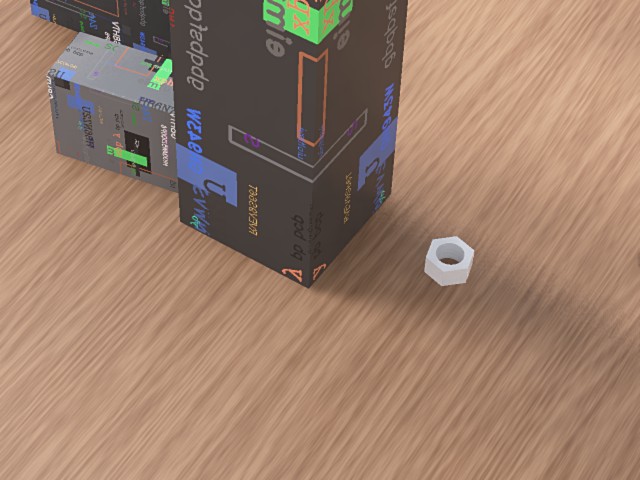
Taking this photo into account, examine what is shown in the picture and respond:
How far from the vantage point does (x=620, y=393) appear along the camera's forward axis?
707 millimetres

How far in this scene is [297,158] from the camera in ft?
2.241

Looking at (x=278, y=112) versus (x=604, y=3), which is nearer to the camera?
(x=278, y=112)

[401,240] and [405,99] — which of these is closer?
[401,240]

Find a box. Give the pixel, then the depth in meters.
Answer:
(115, 109), 0.750 meters

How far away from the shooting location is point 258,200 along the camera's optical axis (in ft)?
2.354

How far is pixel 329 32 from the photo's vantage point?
636 millimetres

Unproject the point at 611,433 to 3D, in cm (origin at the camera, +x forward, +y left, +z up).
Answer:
(69.3, -12.1, -8.0)

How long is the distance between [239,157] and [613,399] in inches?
7.40

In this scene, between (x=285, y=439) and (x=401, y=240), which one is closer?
(x=285, y=439)

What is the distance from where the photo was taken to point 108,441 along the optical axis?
0.683 metres

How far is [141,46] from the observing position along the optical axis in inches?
32.70

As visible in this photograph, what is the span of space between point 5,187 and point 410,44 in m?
0.219

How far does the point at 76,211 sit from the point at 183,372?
0.106 metres

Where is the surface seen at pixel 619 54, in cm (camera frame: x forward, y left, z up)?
(84.8, -15.2, 9.4)

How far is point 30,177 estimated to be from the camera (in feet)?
2.559

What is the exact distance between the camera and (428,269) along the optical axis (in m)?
0.744

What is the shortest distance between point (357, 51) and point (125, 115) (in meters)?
0.133
